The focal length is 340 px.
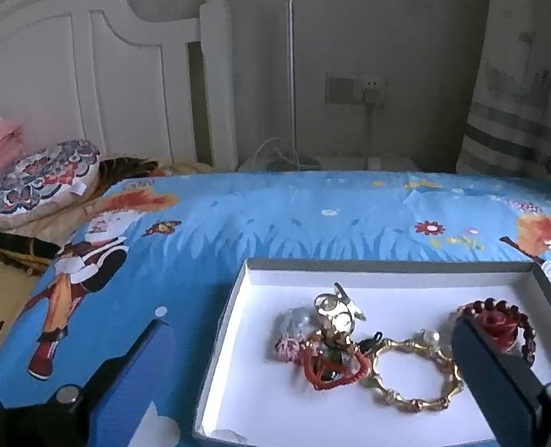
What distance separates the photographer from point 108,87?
2.955 feet

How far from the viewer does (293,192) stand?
47.4 cm

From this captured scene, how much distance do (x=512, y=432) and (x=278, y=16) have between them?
96.2 centimetres

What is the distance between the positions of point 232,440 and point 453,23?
1043mm

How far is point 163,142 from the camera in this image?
3.243ft

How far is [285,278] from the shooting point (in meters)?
0.308

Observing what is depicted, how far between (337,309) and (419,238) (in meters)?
0.174

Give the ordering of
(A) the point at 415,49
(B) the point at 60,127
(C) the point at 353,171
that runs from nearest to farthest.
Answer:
(C) the point at 353,171
(A) the point at 415,49
(B) the point at 60,127

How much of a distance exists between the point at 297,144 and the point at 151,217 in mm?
634

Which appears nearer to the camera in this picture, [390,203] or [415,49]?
[390,203]

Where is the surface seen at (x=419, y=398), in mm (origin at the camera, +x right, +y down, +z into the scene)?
(100, 126, 203)

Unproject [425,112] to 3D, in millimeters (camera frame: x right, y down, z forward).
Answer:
(439, -336, 897)

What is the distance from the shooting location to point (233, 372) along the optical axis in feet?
0.775

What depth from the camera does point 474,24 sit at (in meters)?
0.727

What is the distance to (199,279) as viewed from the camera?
1.103 ft

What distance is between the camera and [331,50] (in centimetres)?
83.6

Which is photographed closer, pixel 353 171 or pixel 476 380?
pixel 476 380

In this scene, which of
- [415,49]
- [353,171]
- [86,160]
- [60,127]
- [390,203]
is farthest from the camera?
[60,127]

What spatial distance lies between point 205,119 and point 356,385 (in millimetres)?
883

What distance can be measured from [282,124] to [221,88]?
0.673 feet

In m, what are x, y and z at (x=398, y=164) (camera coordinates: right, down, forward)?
(0.362, -0.179, 0.949)

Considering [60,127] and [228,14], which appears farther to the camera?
[60,127]

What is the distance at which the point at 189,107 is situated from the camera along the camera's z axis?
3.035 ft
